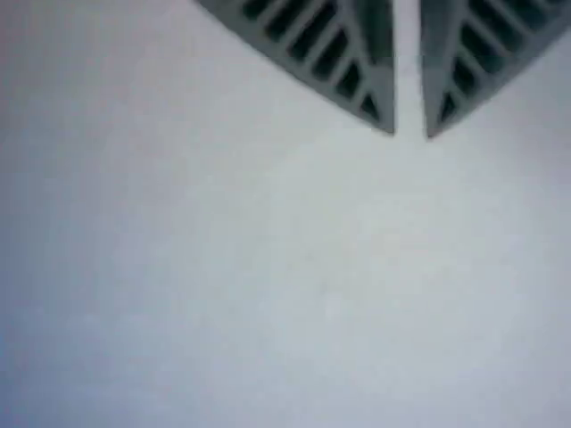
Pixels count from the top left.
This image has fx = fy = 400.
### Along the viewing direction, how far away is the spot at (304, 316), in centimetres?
The camera is 16.7 cm from the spot at (304, 316).

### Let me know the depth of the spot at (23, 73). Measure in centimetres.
Approximately 18.8 cm.

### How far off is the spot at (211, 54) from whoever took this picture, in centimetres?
That's 20.9 cm.

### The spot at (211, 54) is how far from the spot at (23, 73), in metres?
Just about 0.087 m.

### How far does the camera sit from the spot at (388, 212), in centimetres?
Close to 19.1 cm.

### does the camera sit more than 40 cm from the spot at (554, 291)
No

